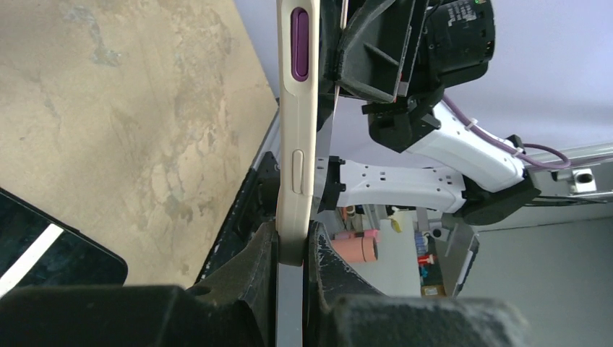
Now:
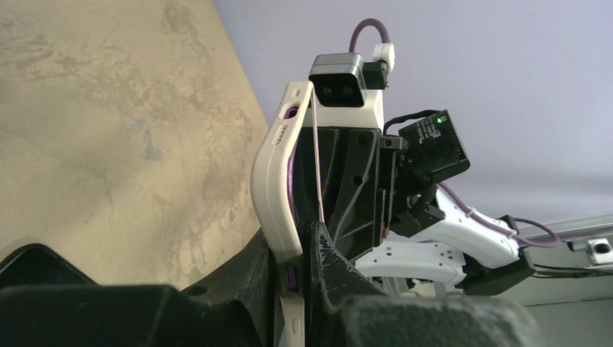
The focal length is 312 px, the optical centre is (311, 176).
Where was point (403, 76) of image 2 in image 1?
out of view
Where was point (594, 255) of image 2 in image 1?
[575, 185]
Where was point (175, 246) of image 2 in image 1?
[146, 171]
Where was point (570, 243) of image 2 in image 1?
[555, 173]
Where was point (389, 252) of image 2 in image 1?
[383, 177]
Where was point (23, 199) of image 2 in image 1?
out of view
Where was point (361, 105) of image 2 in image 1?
out of view
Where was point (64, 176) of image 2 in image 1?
out of view
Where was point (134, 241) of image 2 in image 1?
[93, 164]
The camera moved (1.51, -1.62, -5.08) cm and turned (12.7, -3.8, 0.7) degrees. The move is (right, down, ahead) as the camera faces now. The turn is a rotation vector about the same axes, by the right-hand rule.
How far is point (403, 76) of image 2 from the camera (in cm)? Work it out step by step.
Same point in image 1: out of view, so can't triangulate
Depth ~ 64.4 cm
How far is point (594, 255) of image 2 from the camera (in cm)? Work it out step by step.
Same point in image 1: (575, 185)
Lens distortion: small
Corrected for the turn = (575, 185) rotated by (-12.7, 3.8, -0.7) degrees = (623, 255)
Shift in x = 623 - 594 = 29 px
Pixels from centre = 623 - 311 = 312 px
Depth = (focal length * move right - pixels from centre * move ahead) / shift = (312 * 1.51 - 312 * (-5.08)) / 29 = (471.12 - (-1584.96)) / 29 = 2056.08 / 29 = 70.9 cm
